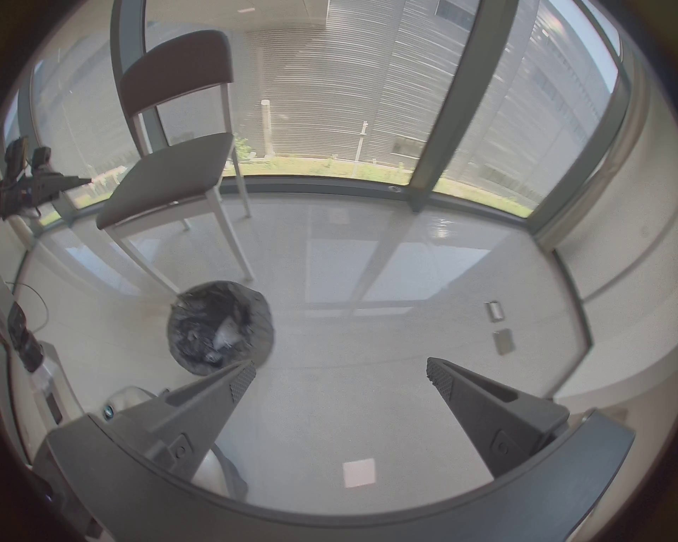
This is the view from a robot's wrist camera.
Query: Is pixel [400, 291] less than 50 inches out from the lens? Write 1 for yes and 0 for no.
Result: 1
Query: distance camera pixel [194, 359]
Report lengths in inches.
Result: Pixel [194, 359] sits about 12.9 inches away.
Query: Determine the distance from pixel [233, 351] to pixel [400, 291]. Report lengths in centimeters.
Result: My estimate is 65.5 centimeters.
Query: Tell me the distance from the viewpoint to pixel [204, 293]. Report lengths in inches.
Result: 15.6 inches.
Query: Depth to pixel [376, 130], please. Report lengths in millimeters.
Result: Estimated at 775 millimeters.
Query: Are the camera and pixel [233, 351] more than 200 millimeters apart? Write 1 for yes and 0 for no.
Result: 1
